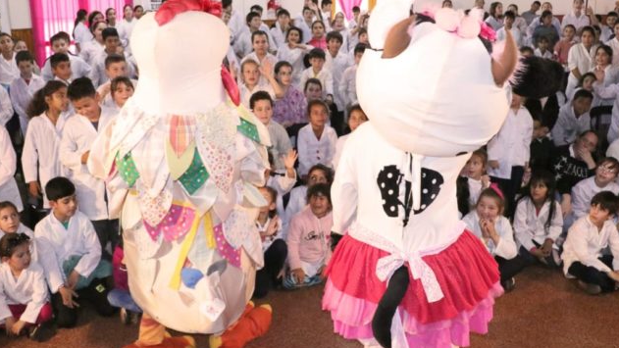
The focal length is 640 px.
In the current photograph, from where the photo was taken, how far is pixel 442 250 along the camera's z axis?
2.03 metres

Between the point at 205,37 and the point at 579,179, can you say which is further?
the point at 579,179

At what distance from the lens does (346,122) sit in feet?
17.9

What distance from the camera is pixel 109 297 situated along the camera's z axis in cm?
297

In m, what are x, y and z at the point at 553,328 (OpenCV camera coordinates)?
(1.14, 0.72, 3.02)

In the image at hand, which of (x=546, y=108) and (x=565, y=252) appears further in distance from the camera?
(x=546, y=108)

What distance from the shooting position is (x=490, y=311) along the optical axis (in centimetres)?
215

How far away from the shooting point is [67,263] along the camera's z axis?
3.20 m

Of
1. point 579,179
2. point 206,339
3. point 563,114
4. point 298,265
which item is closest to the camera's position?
point 206,339

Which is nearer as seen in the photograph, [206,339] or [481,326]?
[481,326]

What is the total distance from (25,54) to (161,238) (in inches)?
146

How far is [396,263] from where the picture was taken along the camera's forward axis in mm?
1990

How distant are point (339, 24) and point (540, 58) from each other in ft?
23.9

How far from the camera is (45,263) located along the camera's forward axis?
304cm

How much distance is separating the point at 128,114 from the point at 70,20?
8.81 meters

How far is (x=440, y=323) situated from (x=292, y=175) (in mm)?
1487

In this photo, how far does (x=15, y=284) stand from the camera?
2.93 m

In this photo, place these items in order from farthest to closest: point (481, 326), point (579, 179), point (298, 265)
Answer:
point (579, 179) → point (298, 265) → point (481, 326)

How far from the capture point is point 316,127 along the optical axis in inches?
171

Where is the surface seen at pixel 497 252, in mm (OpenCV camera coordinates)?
(985, 410, 3388)

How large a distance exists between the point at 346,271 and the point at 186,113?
31.0 inches

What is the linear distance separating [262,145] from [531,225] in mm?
2017

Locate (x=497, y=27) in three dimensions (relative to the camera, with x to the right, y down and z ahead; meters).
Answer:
(2.81, -2.18, 9.60)
